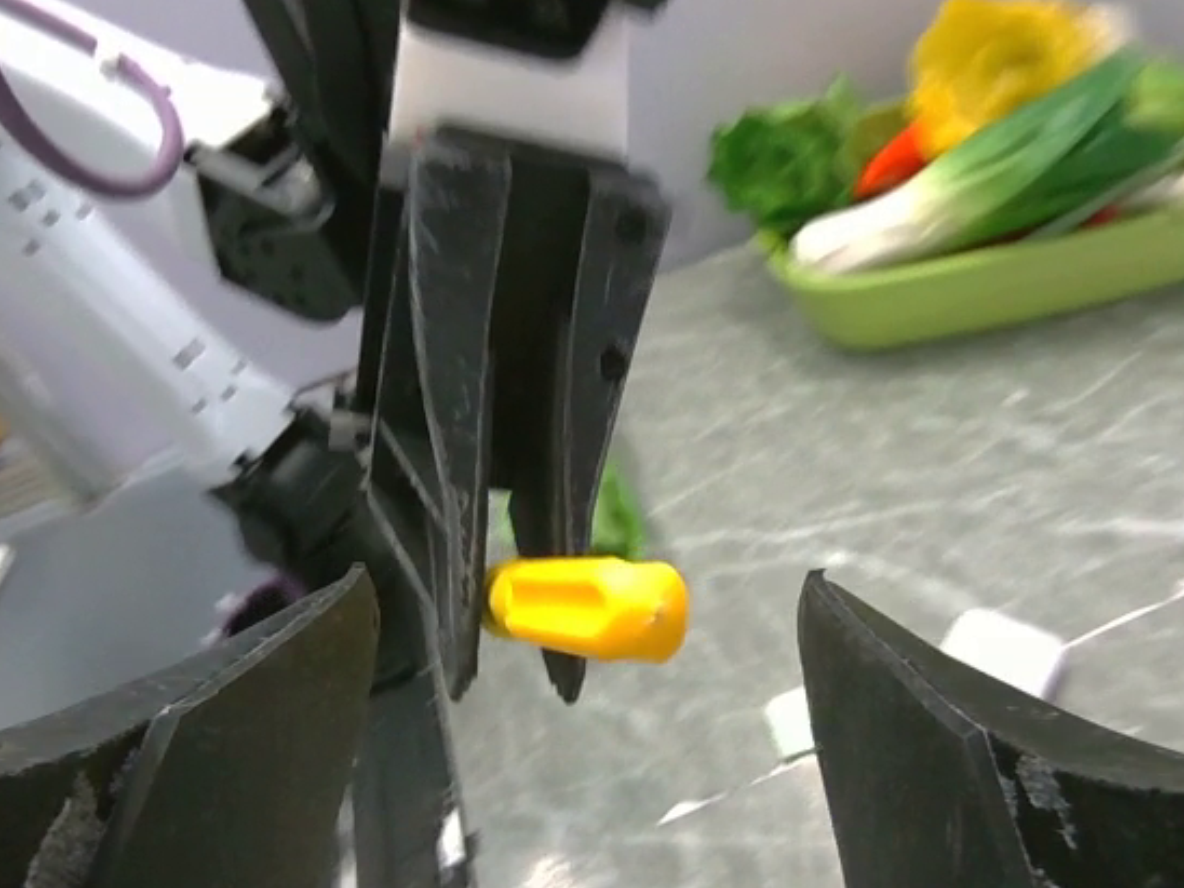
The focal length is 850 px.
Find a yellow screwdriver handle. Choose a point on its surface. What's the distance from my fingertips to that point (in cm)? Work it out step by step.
Where the fingertips would meet: pixel (583, 600), depth ≈ 14.9 cm
Yellow screwdriver handle: pixel (606, 608), depth ≈ 13.1 cm
Forward = object depth - fingertip depth = 13.1 - 14.9 = -1.8 cm
Right of the fingertips ≈ 0.4 cm
Down from the fingertips ≈ -0.1 cm
Total distance = √(forward² + right² + down²) = √((-1.8)² + 0.4² + (-0.1)²) = 1.8 cm
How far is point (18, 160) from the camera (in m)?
0.418
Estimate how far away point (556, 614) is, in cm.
15.1
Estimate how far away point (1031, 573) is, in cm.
48.3
